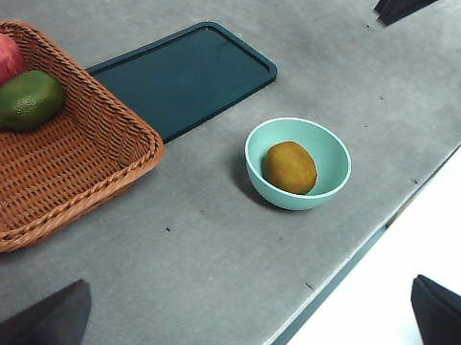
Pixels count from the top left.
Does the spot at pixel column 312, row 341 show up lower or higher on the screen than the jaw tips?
In the photo, the spot at pixel column 312, row 341 appears lower than the jaw tips.
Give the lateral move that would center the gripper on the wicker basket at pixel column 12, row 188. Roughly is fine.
About 25 centimeters to the left, I think.
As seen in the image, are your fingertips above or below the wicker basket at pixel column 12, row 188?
The fingertips appear below the wicker basket at pixel column 12, row 188 in the image.
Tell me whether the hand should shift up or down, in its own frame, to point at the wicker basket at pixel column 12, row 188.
Move down.
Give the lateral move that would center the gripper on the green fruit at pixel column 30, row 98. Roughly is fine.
About 24 centimeters to the left, I think.
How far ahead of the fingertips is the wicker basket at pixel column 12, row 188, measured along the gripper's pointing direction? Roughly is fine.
About 31 centimeters.
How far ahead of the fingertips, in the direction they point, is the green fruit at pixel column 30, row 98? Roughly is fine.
Close to 36 centimeters.
